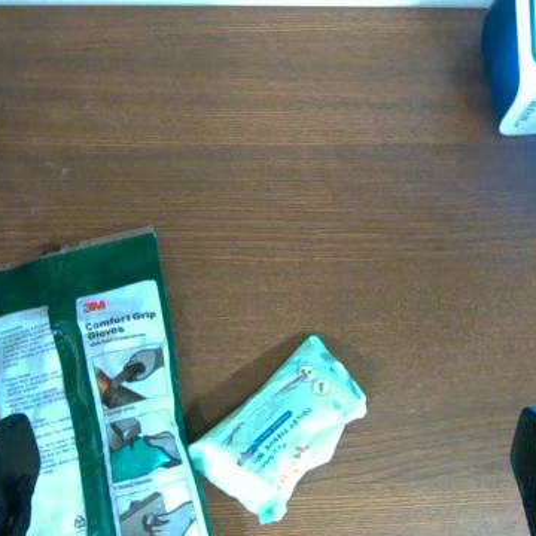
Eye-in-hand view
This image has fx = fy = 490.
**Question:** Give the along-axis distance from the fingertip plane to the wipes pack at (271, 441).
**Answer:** 165 millimetres

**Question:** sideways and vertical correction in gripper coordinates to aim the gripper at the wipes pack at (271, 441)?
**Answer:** left 4 millimetres, then down 170 millimetres

